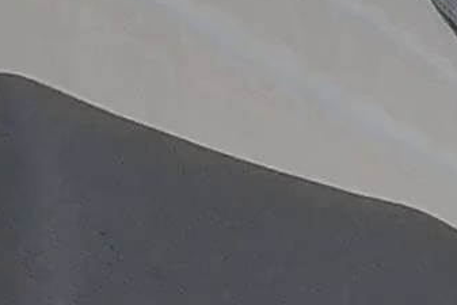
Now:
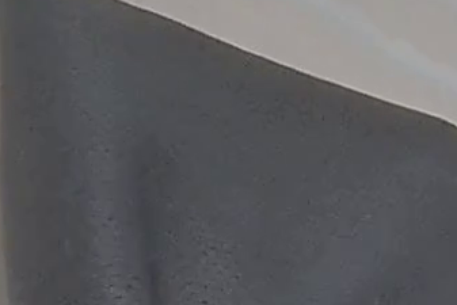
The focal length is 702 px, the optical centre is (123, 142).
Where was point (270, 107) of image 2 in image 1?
[229, 207]
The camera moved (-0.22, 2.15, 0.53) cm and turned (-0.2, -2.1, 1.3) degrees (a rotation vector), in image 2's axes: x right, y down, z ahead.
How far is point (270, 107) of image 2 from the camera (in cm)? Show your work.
Match in image 1: (229, 207)
Lens distortion: small
Corrected for the turn = (229, 207) rotated by (0.2, 2.1, -1.3) degrees = (257, 202)
Shift in y = 202 - 107 = 95 px
Pixels from centre = 202 - 142 = 60 px
Depth = (focal length * move down - pixels from centre * move ahead) / shift = (702 * 2.15 - 60 * 0.53) / 95 = (1509.3 - 31.8) / 95 = 1477.5 / 95 = 15.6 cm
